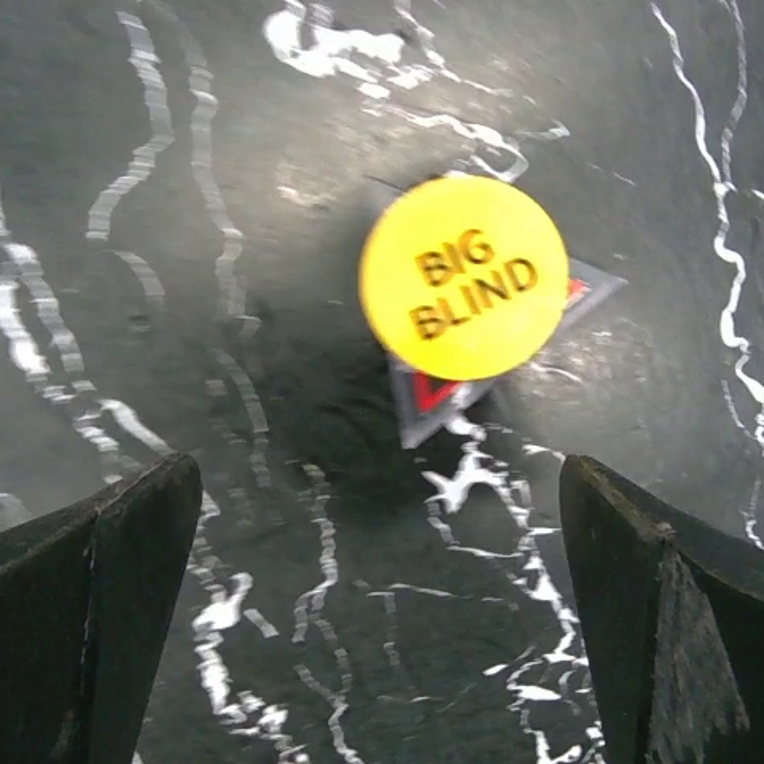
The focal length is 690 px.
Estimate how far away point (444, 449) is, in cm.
19.7
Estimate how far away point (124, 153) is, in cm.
17.4
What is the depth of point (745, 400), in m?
0.197
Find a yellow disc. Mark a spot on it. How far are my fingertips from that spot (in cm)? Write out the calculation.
Where the fingertips would meet: at (375, 471), depth ≈ 14.9 cm
Yellow disc: at (463, 269), depth ≈ 16.9 cm
Forward = object depth - fingertip depth = 16.9 - 14.9 = 2.0 cm
Right of the fingertips ≈ 2.1 cm
Down from the fingertips ≈ -4.7 cm
Total distance = √(forward² + right² + down²) = √(2.0² + 2.1² + (-4.7)²) = 5.5 cm
